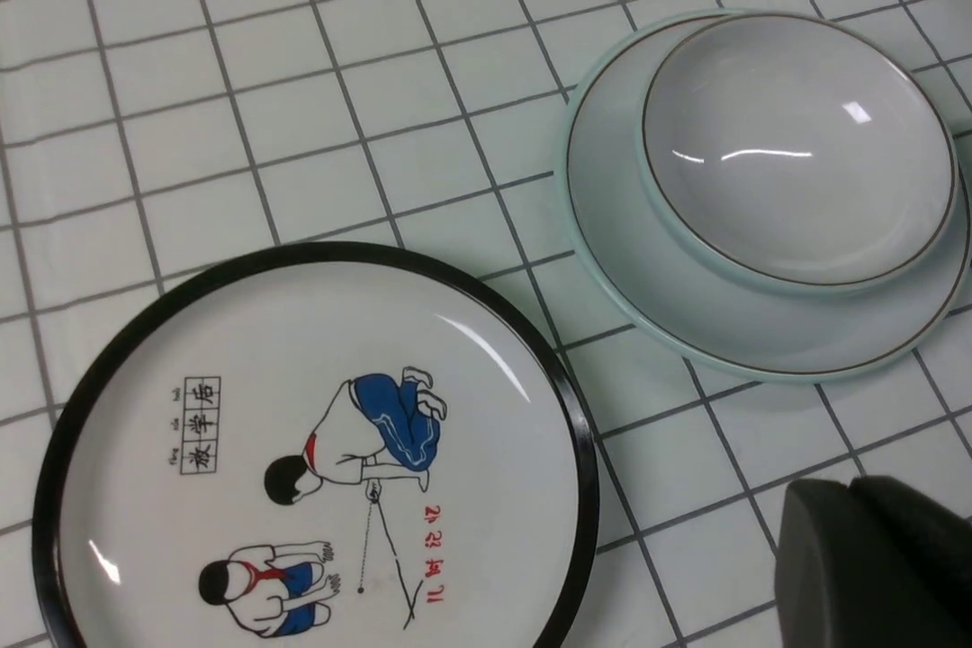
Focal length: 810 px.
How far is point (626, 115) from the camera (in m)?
0.357
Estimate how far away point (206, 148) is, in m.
0.347
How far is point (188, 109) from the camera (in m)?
0.353
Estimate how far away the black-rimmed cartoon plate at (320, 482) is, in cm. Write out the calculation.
Physical span ≈ 18.6 cm
Edges: (50, 445), (591, 445)
Apparent span = 591 - 50 = 541 px
Distance = focal length × physical span / apparent span = 810 × 18.6 / 541 = 27.8 cm
